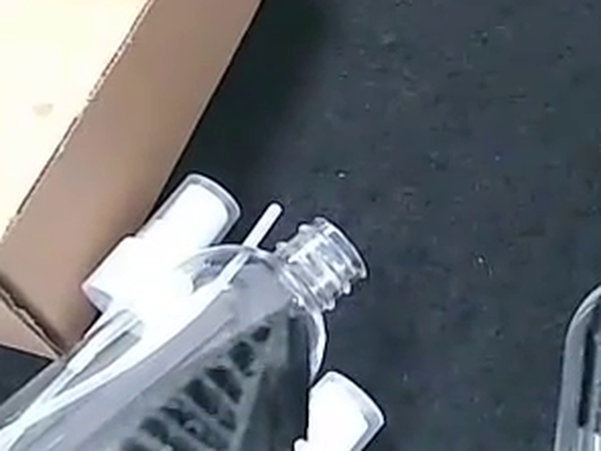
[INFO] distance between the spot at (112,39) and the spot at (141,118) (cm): 8
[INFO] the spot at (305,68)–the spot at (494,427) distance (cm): 13
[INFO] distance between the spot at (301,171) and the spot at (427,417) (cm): 8
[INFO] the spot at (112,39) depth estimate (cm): 31
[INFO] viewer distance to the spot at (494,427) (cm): 21
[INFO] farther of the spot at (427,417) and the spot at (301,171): spot at (301,171)
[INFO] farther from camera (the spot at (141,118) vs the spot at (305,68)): spot at (305,68)
